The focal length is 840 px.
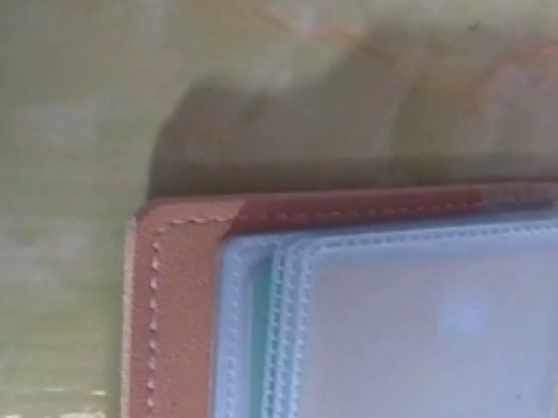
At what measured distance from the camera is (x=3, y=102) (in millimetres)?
106

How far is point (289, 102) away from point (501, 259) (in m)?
0.041

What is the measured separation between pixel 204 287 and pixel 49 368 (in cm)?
2.4

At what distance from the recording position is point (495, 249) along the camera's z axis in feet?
0.418

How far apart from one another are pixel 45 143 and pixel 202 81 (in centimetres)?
2.2

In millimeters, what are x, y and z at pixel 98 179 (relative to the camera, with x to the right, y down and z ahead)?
(-24, -4, 113)

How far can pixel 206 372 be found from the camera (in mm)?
122

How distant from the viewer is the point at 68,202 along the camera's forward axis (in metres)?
0.112

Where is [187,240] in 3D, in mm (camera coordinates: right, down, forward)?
(-12, 4, 116)

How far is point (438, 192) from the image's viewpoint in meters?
0.133

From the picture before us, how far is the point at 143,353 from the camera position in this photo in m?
0.120

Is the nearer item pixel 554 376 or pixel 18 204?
pixel 18 204

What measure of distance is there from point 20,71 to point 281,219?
0.040 metres

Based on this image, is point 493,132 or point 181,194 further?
point 493,132

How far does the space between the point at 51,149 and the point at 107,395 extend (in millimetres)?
37

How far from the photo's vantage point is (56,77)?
108mm

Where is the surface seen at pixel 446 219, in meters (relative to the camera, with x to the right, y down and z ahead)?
(0.026, 0.002, 0.127)

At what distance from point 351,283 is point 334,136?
2.3cm

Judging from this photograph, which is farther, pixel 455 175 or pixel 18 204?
pixel 455 175

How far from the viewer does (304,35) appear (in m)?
0.120

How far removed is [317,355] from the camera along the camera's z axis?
12.2 cm
